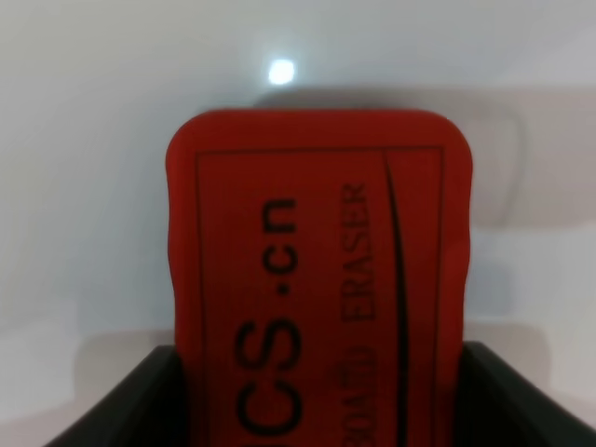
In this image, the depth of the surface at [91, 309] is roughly 12.3 cm.
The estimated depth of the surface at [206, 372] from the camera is 9.8 cm.
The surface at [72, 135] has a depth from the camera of 11.5 cm.
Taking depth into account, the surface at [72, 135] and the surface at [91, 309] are 3.7 cm apart.
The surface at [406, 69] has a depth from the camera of 11.4 cm.
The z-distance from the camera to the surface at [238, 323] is 9.6 cm.
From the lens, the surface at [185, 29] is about 11.1 cm away.
